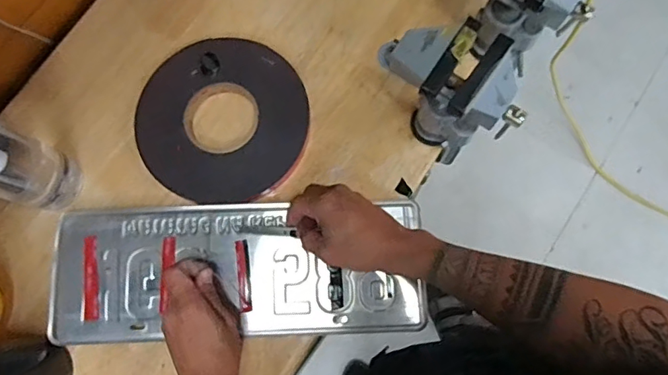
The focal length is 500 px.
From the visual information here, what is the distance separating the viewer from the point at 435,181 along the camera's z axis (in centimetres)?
132.2

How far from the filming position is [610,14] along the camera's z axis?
1459mm

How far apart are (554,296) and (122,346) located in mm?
415

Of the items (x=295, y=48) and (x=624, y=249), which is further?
(x=624, y=249)

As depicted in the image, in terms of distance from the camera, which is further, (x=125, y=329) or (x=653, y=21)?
(x=653, y=21)

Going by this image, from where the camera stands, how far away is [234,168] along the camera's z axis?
56.1 cm

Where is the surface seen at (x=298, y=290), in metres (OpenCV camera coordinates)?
(-0.037, 0.107, 0.527)

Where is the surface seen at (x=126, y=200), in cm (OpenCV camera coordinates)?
(-23.0, 1.4, 55.5)

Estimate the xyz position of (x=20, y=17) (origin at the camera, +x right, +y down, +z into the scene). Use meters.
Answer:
(-0.377, -0.204, 0.599)

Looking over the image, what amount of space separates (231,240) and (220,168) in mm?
85

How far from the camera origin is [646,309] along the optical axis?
1.149 ft

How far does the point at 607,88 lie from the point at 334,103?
1191mm

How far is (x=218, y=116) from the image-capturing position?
570 mm

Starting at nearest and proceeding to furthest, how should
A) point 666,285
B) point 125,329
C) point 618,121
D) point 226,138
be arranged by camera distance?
point 125,329, point 226,138, point 666,285, point 618,121

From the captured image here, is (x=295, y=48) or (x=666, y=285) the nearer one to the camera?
(x=295, y=48)

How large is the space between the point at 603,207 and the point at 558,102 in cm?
31.4

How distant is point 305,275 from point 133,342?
0.189 m

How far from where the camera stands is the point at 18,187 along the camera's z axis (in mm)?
493

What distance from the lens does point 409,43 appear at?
43.9 cm

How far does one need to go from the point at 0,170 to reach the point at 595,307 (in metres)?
0.512

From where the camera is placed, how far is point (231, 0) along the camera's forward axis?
61.5cm

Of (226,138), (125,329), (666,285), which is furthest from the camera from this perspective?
(666,285)

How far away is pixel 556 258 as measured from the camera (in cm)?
131.6
